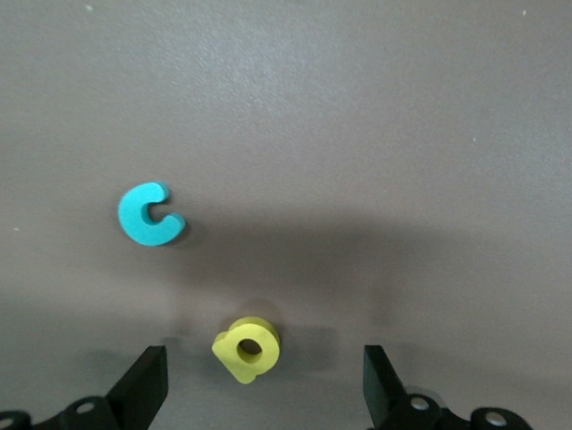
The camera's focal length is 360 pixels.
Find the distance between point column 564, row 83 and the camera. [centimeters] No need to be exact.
14 cm
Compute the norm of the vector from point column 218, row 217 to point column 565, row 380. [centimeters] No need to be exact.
18 cm
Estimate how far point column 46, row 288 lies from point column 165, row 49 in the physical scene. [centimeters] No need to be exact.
11 cm
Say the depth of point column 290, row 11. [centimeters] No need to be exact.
14 cm
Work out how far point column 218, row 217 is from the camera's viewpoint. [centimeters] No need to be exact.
15 cm
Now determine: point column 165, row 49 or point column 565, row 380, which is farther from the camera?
point column 565, row 380
